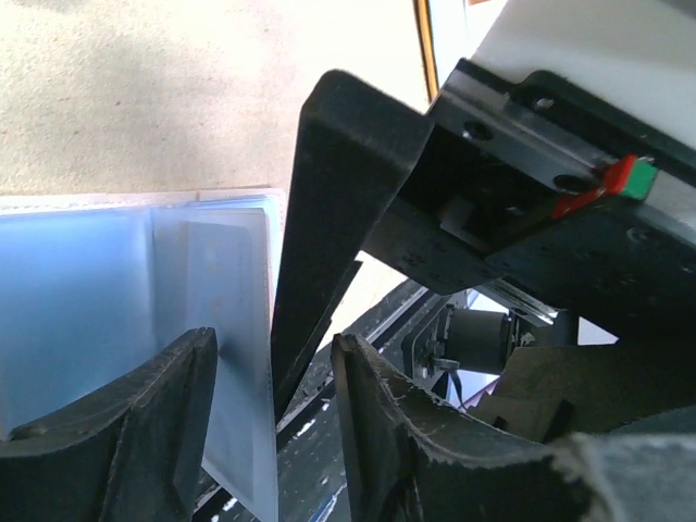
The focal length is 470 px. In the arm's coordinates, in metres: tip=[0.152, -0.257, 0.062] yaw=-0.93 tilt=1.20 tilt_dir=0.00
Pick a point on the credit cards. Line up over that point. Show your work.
Credit cards: pixel (212, 283)
Spot straight below the gripper: (274, 341)
Error right in the picture ≈ -0.007 m
Error up in the picture ≈ 0.019 m
Picture right, in the arm's axes = (cos(yaw), sin(yaw)) = (cos(-0.93), sin(-0.93)) = (0.598, -0.802)
Picture up, in the arm's axes = (-sin(yaw), cos(yaw)) = (0.802, 0.598)
Move = error right * picture right + error up * picture up = -0.007 * (0.598, -0.802) + 0.019 * (0.802, 0.598) = (0.011, 0.017) m
Goal = tip + move = (0.152, -0.257) + (0.011, 0.017) = (0.163, -0.240) m
Length of the move = sqrt(0.011^2 + 0.017^2) = 0.02025 m
Lined up already (within 0.02 m)? 0.02025 >= 0.02, so no
